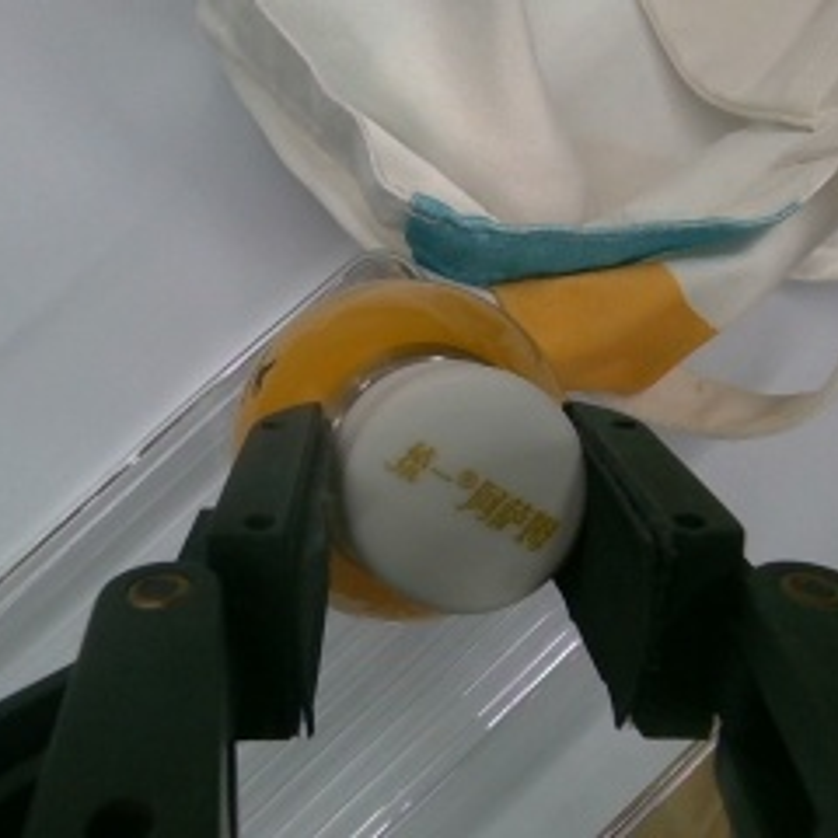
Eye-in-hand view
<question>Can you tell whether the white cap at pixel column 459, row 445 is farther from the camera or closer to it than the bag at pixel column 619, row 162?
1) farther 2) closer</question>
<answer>2</answer>
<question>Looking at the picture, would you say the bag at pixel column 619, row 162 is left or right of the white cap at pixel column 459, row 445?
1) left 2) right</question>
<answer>2</answer>
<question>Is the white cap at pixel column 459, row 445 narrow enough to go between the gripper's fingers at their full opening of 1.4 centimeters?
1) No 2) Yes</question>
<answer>1</answer>
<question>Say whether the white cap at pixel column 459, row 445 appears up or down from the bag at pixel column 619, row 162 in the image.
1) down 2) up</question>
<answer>1</answer>
